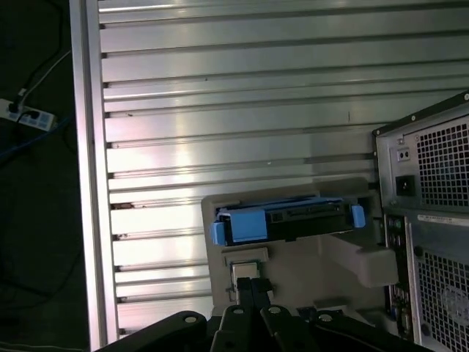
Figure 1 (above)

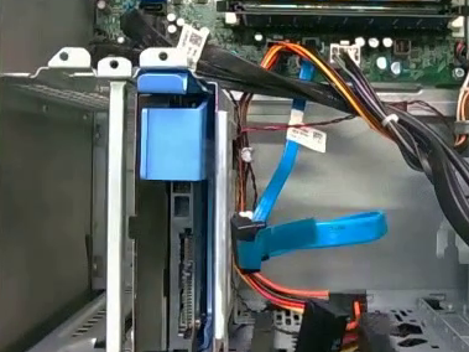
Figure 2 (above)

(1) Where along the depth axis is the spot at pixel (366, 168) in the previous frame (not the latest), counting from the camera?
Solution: 0.384 meters
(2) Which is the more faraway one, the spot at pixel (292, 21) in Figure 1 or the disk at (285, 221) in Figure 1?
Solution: The spot at pixel (292, 21) in Figure 1
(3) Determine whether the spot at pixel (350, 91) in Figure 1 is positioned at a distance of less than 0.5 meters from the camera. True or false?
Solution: True
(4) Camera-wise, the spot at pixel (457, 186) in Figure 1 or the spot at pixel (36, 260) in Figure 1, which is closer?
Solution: The spot at pixel (457, 186) in Figure 1
